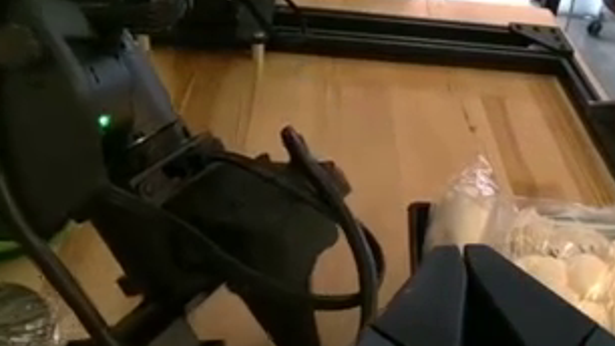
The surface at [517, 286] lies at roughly eight centimetres from the camera.
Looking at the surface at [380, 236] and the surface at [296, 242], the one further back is the surface at [380, 236].
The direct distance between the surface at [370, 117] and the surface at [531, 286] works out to fifty centimetres.
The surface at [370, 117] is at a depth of fifty-eight centimetres.
